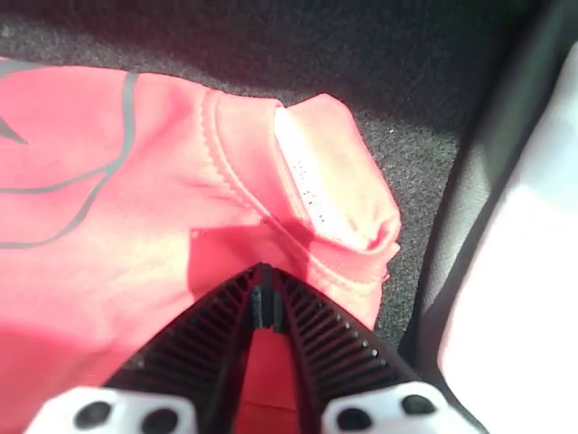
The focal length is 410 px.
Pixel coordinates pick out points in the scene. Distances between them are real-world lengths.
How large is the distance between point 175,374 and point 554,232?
4.61 inches

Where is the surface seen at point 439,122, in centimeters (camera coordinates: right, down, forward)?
(5.0, -3.4, 14.5)

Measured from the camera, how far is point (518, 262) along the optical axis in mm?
134

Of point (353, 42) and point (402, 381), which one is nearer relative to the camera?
point (402, 381)

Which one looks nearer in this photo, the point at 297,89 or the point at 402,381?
the point at 402,381

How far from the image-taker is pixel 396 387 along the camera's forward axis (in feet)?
0.267

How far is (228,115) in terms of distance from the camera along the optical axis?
12.9 centimetres

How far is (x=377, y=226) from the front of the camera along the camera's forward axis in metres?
0.136

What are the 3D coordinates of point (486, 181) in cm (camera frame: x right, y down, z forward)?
(6.4, -1.2, 13.9)

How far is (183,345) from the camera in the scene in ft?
0.310

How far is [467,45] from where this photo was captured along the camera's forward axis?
0.139 m

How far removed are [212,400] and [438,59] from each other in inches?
4.96

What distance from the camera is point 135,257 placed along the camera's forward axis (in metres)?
0.139

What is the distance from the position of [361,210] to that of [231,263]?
49 millimetres

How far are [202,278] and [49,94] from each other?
77 millimetres

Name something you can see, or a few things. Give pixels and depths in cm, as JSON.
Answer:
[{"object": "red shirt", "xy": [180, 181], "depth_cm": 13.4}]

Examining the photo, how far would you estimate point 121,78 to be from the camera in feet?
0.433
